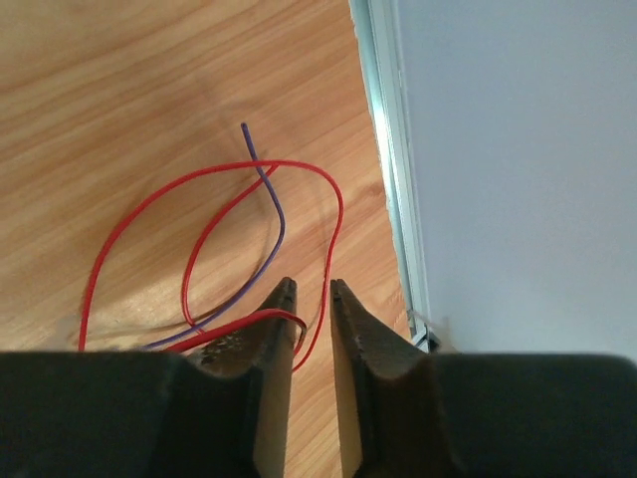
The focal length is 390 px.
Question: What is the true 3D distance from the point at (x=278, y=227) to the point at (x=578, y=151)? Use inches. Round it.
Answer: 6

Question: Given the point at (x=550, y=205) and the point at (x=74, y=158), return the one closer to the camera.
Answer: point at (x=74, y=158)

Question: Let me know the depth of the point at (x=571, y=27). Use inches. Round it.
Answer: 7

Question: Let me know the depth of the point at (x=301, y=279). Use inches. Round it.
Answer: 8

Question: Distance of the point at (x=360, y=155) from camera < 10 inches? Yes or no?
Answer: yes

